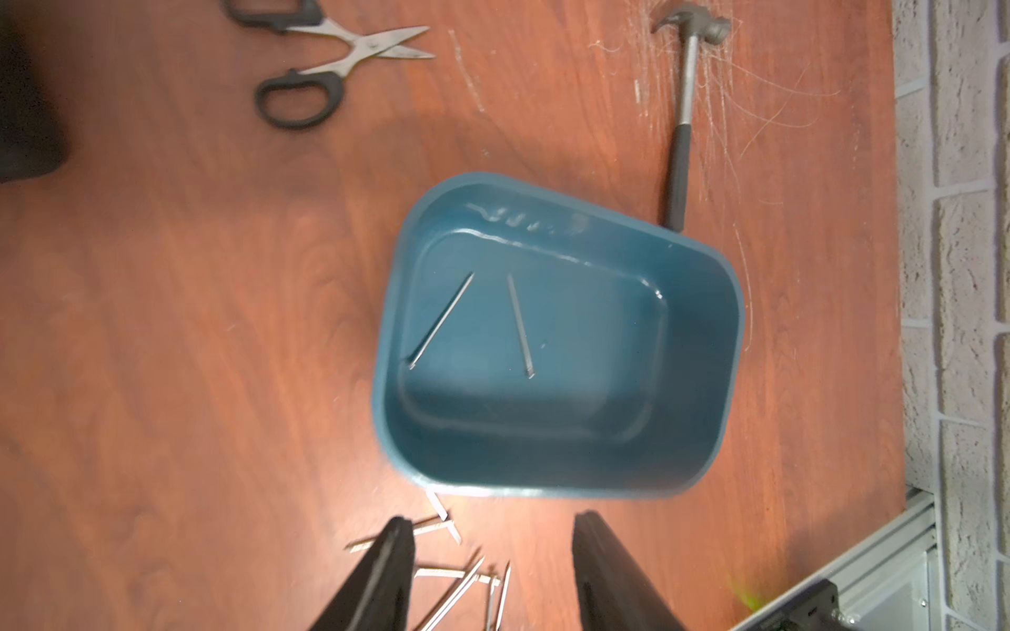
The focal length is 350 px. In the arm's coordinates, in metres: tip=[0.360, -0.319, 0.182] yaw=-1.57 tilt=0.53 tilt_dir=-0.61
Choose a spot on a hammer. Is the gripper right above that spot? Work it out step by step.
Hammer: at (699, 27)
Going straight down, the gripper lands at: (426, 383)
Offset right in the picture ≈ 0.219 m
Offset up in the picture ≈ 0.262 m
Picture right, in the arm's axes = (cos(yaw), sin(yaw)) = (cos(-1.57), sin(-1.57)) = (0.001, -1.000)
Picture up, in the arm's axes = (-sin(yaw), cos(yaw)) = (1.000, 0.001)
Move = offset right × picture right + offset up × picture up = 0.219 × (0.001, -1.000) + 0.262 × (1.000, 0.001) = (0.262, -0.219) m
Target = tip + move = (0.360, -0.319) + (0.262, -0.219) = (0.622, -0.538) m
Length of the move = √(0.262² + (-0.219)²) = 0.341 m
Lined up (within 0.02 m)? 0.341 ≥ 0.02, so no
